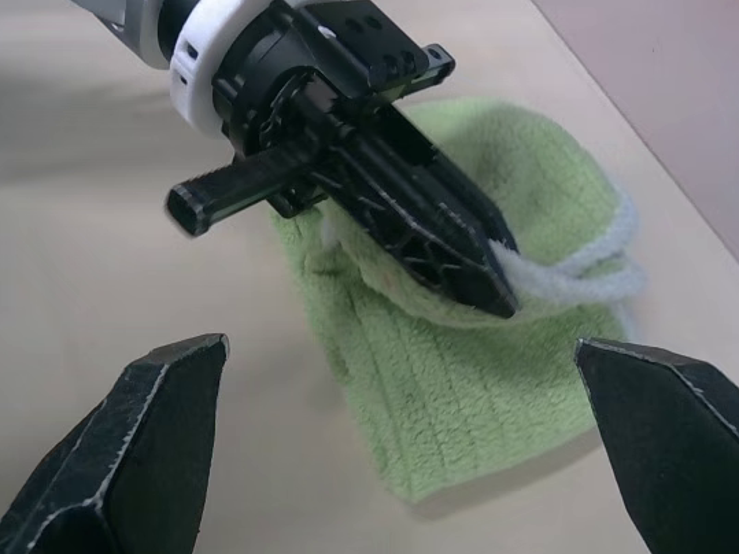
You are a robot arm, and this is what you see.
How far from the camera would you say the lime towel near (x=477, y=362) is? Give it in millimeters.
213
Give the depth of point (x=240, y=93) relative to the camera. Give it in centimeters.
15.4
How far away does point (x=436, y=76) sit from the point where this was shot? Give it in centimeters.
17.4
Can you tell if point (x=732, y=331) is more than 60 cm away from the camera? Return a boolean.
False
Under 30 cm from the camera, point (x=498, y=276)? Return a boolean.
True
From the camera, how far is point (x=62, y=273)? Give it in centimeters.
23.4
